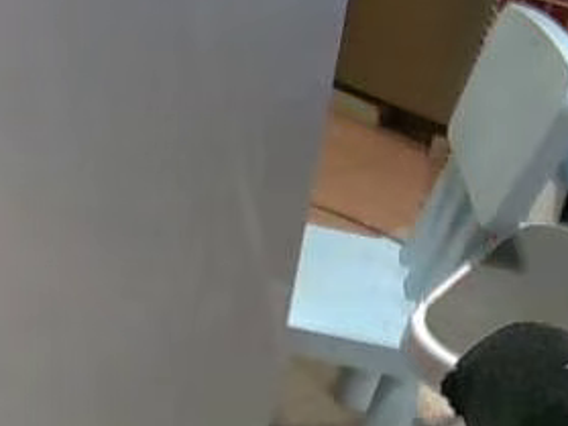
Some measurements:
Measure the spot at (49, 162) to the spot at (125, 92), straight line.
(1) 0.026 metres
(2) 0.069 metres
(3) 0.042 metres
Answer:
3
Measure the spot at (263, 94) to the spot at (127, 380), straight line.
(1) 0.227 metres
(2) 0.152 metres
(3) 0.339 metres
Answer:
2
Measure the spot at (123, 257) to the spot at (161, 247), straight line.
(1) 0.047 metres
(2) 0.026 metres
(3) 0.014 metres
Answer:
2
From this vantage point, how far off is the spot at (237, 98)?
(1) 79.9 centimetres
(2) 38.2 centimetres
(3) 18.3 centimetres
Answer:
2
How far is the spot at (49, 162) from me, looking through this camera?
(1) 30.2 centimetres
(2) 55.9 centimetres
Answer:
1
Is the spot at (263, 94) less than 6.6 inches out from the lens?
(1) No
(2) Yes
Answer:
1
